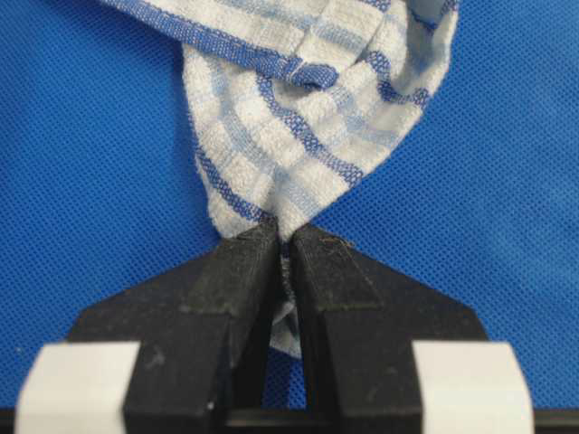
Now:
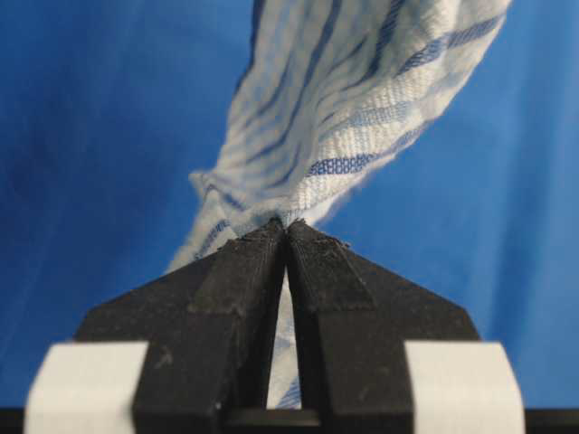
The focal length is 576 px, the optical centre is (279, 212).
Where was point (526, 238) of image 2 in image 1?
out of view
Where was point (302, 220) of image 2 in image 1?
moved
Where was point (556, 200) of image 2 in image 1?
out of view
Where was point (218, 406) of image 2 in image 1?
on the gripper
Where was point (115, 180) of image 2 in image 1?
out of view
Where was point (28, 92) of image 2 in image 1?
out of view
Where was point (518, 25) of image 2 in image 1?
out of view
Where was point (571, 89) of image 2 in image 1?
out of view
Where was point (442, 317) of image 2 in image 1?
on the gripper
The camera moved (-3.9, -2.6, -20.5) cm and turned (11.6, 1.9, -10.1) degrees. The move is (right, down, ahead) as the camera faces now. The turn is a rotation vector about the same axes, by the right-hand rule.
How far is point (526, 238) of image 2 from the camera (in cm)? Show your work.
Match in image 1: out of view, so can't triangulate
Depth: about 40.0 cm
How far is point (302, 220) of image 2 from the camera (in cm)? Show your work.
Match in image 1: it moved, so can't triangulate
Depth: about 15.7 cm
